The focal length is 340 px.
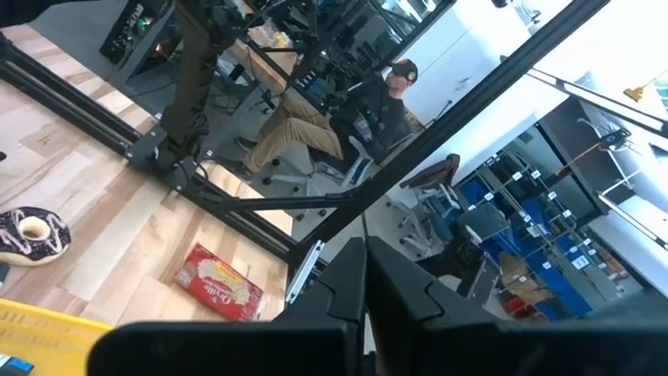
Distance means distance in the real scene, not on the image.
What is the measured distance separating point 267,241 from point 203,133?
29.4 cm

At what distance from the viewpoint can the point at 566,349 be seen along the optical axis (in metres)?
0.035

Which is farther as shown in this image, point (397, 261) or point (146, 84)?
point (146, 84)

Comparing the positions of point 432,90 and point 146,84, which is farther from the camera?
point 432,90

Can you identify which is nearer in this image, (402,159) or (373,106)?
(402,159)

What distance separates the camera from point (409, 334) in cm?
6.3

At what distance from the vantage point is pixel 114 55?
7.293 ft

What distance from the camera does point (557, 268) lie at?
4.568 meters

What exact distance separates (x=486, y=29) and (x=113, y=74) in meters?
4.146

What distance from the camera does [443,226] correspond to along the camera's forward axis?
4195 mm

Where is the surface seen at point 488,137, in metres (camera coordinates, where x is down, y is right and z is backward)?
(-0.709, 2.009, -4.427)

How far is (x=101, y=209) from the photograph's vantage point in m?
0.553

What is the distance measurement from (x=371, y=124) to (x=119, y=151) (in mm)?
2058

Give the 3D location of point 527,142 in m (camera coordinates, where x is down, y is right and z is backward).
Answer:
(-0.648, 2.547, -4.468)

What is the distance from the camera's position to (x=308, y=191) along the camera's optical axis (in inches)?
112.25

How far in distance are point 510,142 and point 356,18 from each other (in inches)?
102.79

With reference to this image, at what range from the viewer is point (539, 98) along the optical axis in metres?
4.189

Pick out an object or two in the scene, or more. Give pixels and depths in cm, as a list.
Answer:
- person [355,104]: 253.4 cm
